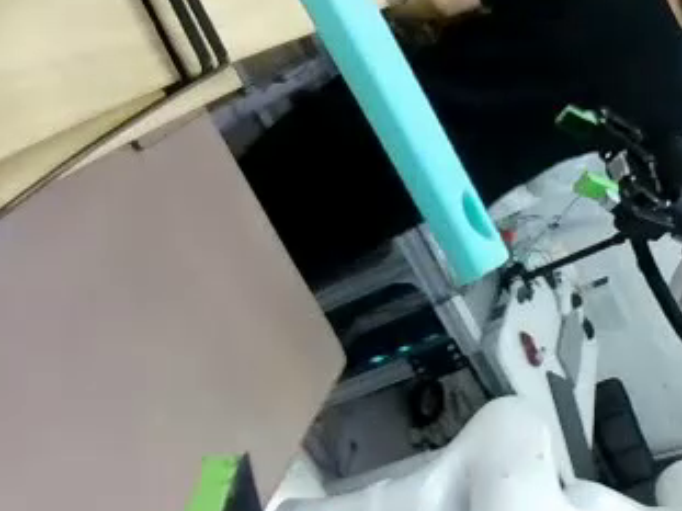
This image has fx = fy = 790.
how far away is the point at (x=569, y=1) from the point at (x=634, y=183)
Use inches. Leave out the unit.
28.8
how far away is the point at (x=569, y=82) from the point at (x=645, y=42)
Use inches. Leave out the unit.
6.6
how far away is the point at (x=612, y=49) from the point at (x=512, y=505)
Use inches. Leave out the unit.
34.3
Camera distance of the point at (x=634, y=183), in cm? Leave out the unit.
76.9
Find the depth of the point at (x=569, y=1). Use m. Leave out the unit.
1.371
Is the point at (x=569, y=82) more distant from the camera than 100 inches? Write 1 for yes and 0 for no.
0
